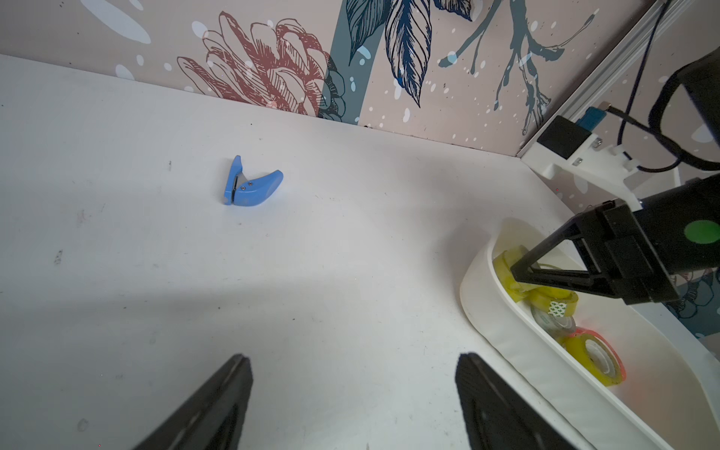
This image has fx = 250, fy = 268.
> Is the point at x=230, y=144 nearer the camera than the point at x=646, y=203, or is it the reverse?
Going with the point at x=646, y=203.
> Guess how far the point at x=382, y=394 is from the lens.
8.0 inches.
> What is the distance between the camera and the point at x=613, y=295?
Approximately 8.0 inches.
> Checking: how far is the point at x=392, y=33 from my camera right now?
About 17.6 inches.
> The point at x=211, y=32 or the point at x=131, y=280: which one is nearer the camera?
It looks like the point at x=131, y=280 is nearer.
